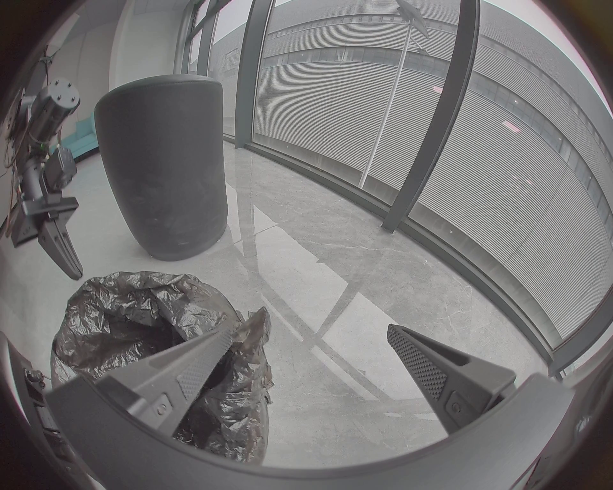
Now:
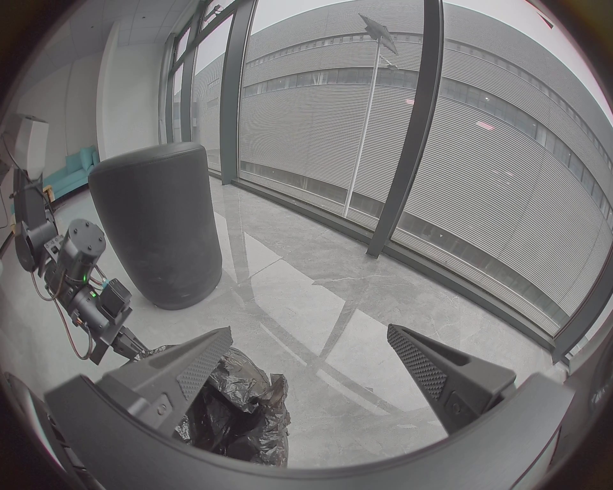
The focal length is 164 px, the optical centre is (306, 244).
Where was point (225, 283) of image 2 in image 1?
[228, 238]
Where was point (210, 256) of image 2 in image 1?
[215, 203]
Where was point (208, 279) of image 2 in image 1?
[210, 228]
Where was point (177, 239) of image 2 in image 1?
[179, 174]
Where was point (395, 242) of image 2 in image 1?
[412, 220]
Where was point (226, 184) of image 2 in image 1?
[239, 147]
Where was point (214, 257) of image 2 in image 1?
[218, 205]
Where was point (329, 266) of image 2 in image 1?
[341, 232]
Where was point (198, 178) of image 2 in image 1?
[211, 112]
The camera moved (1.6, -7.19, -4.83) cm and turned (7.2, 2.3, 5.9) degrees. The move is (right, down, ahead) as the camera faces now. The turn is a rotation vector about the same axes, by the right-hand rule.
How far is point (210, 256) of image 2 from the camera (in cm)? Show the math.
Match in image 1: (215, 203)
Lens distortion: too large to triangulate
Depth ≈ 46.0 cm
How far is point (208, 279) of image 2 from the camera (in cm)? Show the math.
Match in image 1: (210, 228)
Lens distortion: too large to triangulate
Depth ≈ 46.9 cm
